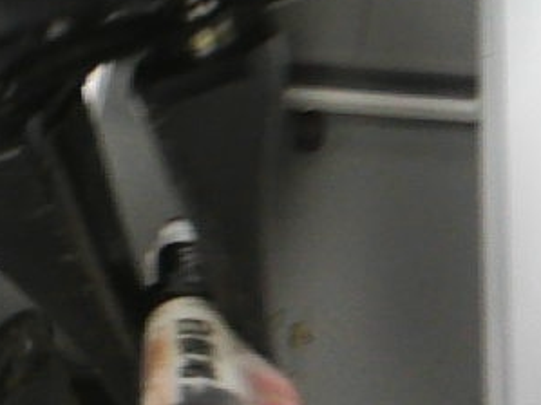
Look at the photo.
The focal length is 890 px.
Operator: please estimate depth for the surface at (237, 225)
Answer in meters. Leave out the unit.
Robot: 0.17
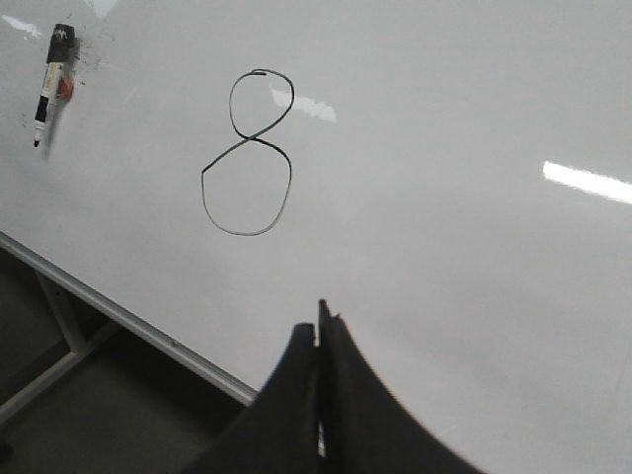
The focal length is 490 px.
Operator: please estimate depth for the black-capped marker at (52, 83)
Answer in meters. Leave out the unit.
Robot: 0.54
